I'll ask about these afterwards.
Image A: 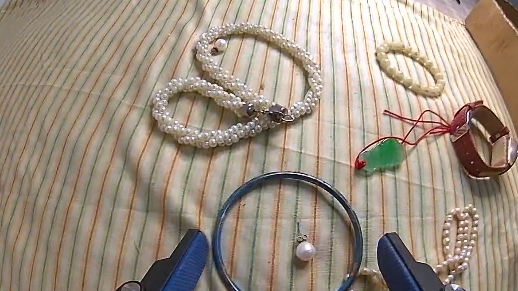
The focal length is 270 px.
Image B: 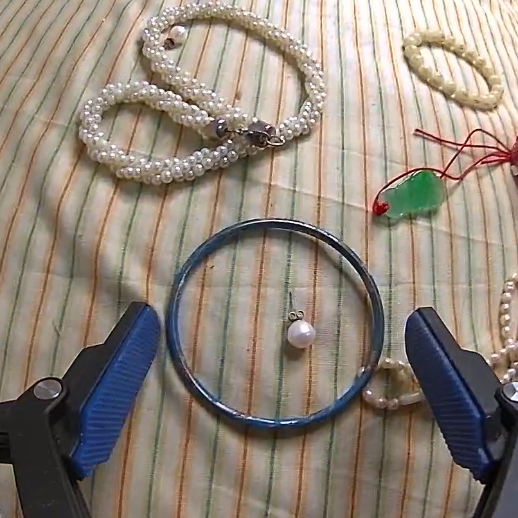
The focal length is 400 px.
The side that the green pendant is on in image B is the right.
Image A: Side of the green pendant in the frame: right.
